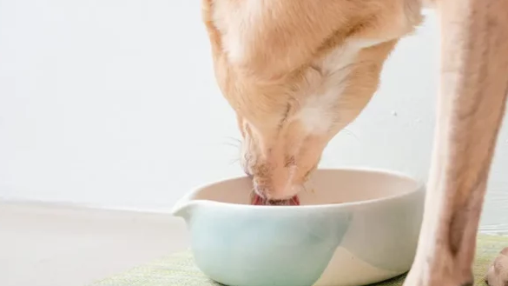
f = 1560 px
range to the ceramic pet bowl at pixel 306,232: 1.108 m
pixel 498,23 camera distance: 0.912 m
farther target (pixel 275,86, pixel 163,56): pixel 163,56
pixel 358,272 distance from lens: 1.139 m
